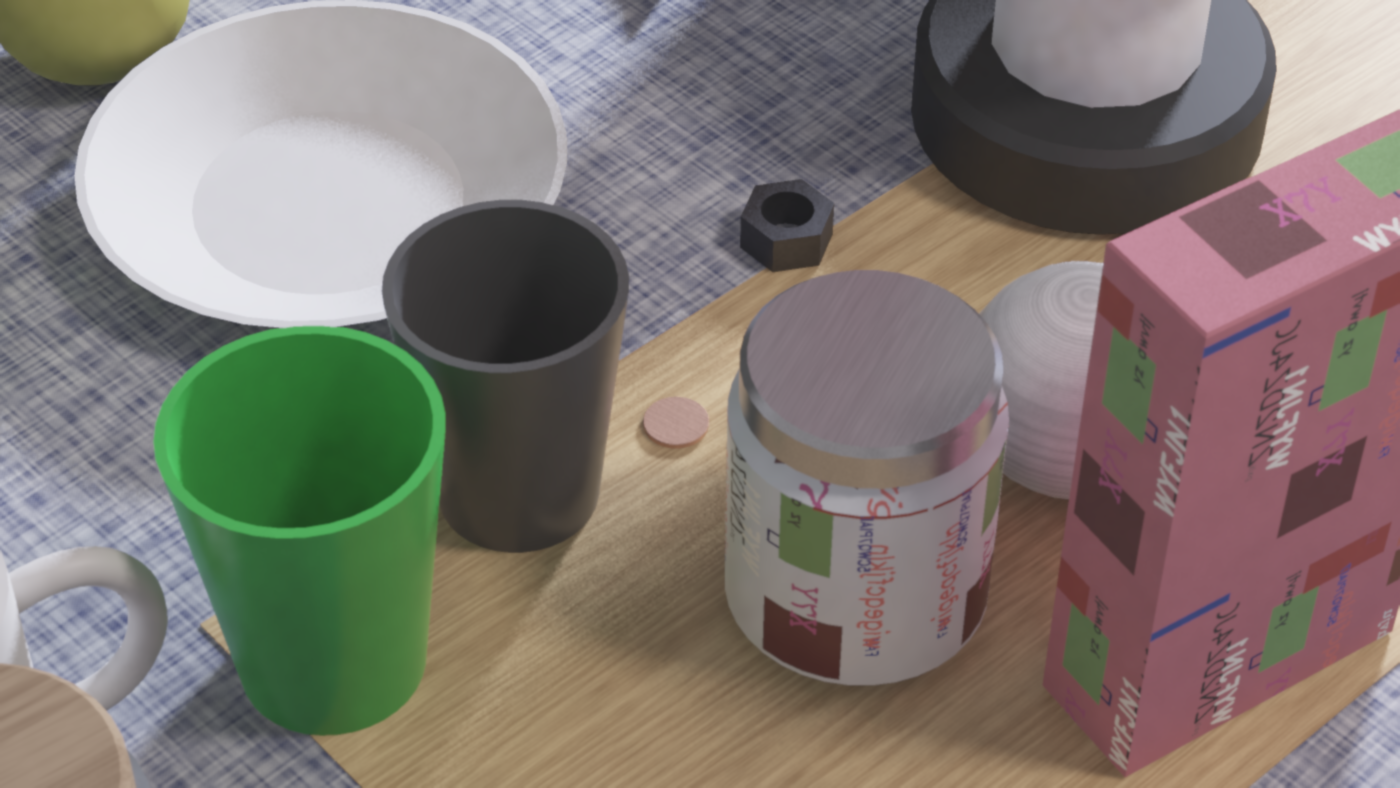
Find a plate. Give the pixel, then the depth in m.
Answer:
[308, 155], 0.921 m

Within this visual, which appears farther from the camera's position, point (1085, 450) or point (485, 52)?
point (485, 52)

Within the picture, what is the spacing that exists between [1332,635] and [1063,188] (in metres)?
0.18

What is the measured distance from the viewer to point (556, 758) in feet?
2.50

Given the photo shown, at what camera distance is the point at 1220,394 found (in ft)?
2.16

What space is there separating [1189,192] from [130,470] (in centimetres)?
33.1

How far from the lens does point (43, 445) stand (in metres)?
0.84

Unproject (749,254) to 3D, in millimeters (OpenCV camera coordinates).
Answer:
(15, -43, 894)

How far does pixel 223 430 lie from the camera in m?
0.75

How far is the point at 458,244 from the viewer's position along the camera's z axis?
79.0 cm

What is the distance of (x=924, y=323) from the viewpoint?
0.74 metres

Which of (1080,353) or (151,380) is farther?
(151,380)

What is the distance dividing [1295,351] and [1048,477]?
0.460ft

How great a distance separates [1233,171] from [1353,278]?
0.811 feet

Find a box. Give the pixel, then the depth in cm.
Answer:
(1236, 453), 68.0 cm

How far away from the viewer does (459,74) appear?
3.054 ft

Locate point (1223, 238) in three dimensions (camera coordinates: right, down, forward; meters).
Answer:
(0.119, -0.035, 0.660)

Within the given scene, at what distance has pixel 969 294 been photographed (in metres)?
0.88

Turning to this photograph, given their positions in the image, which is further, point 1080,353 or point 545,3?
point 545,3
